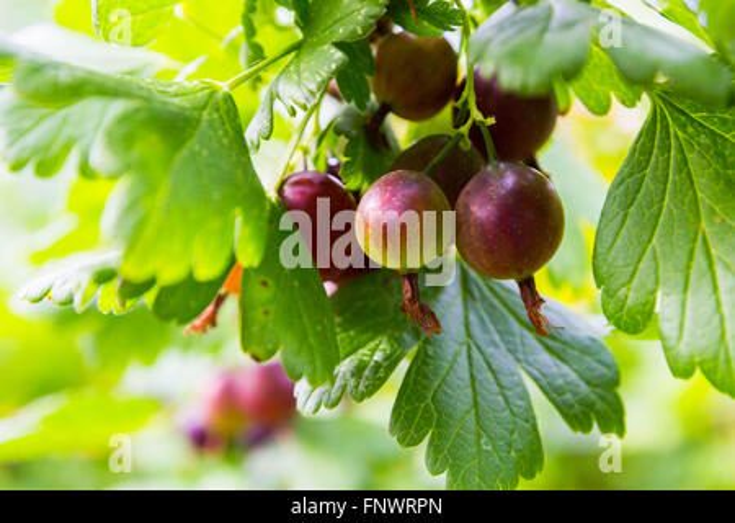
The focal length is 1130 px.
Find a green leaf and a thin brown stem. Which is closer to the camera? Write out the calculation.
Green leaf: pixel (494, 386), depth ≈ 19.8 cm
Thin brown stem: pixel (417, 306), depth ≈ 17.3 cm
Compare the depths: 17.3 < 19.8
Answer: thin brown stem
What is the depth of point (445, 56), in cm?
18.9
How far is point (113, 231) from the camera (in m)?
0.146
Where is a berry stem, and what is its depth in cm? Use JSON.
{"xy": [299, 138], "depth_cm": 19.2}
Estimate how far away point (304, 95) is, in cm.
16.4
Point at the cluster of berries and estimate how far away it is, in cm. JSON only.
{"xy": [445, 183], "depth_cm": 17.9}
